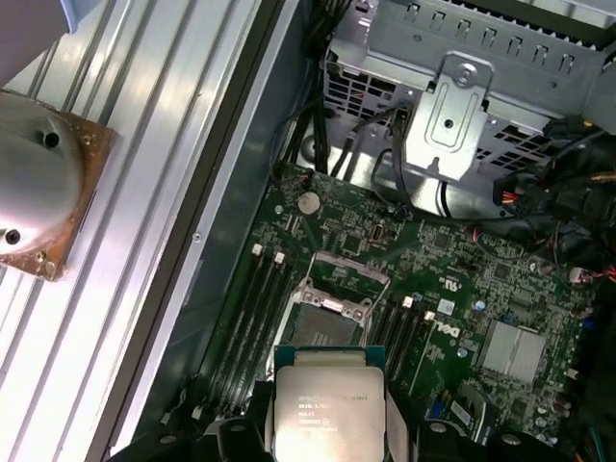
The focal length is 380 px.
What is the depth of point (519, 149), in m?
0.30
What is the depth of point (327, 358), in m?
0.15
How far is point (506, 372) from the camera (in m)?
0.32
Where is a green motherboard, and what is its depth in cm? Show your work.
Location: (477, 327)
Edges: (233, 279), (561, 392)
Size in pixels = sqrt((561 - 233)^2 + (392 - 279)^2) = 347 px
Actual size ≈ 30.2 cm
Depth = focal length * actual size / size in pixels = 380 * 30.2 / 347 = 33.1 cm
